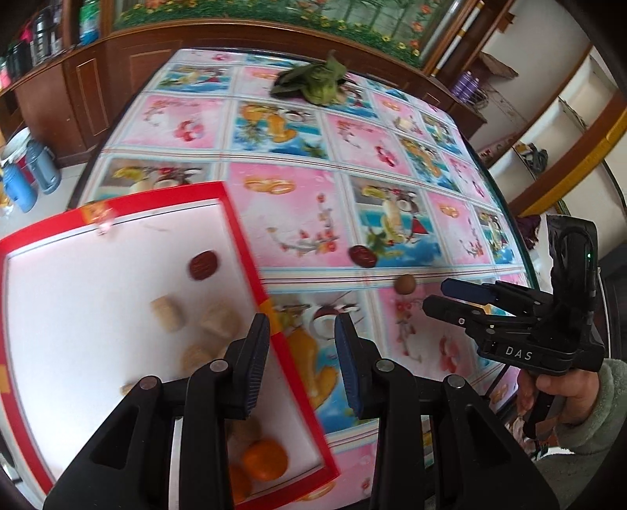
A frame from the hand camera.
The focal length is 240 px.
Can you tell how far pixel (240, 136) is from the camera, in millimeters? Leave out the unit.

271

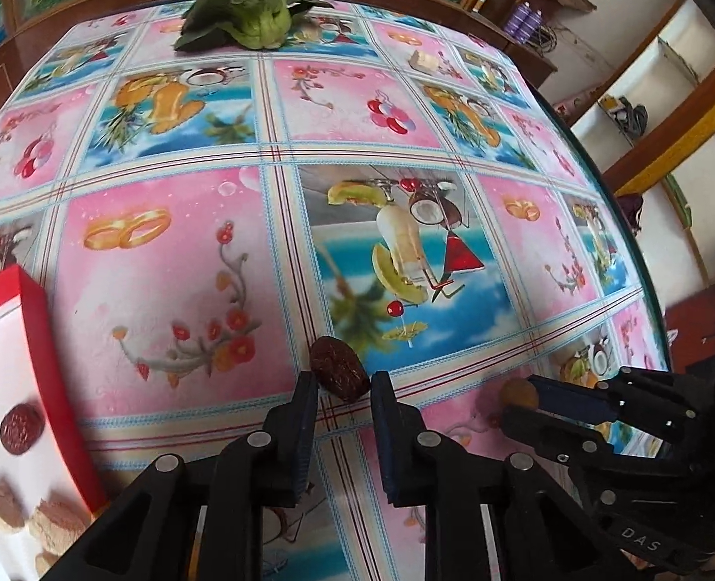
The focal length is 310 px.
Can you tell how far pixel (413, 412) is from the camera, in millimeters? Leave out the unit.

92

